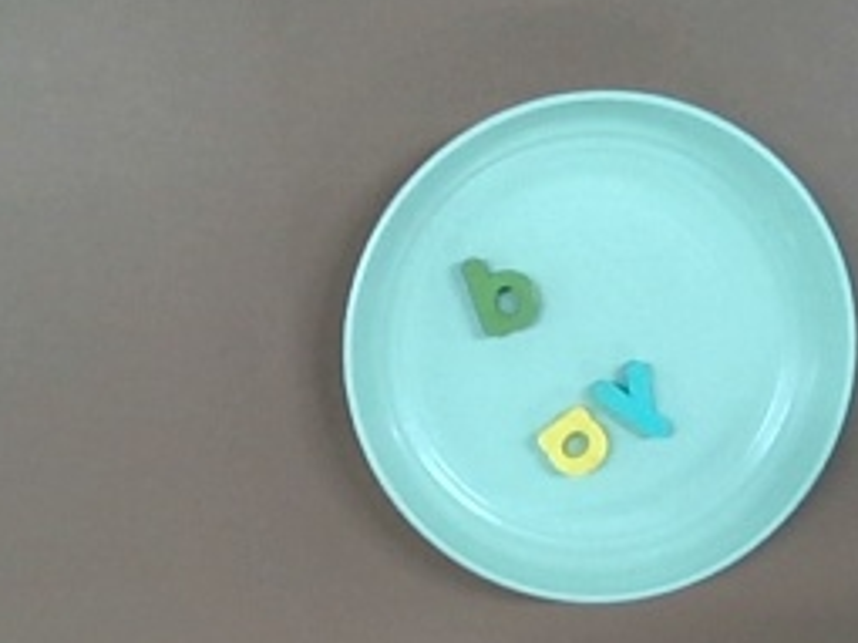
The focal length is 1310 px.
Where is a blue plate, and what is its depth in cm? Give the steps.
Pixel: (587, 237)
Opposite edges: (344, 346), (856, 346)
Span in pixels = 856 − 344 = 512 px
True span ≈ 19.8 cm
Distance = focal length × true span ÷ span in pixels = 1310 × 19.8 ÷ 512 = 50.7 cm
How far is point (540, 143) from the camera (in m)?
0.502
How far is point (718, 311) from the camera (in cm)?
52.0
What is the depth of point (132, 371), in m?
0.527
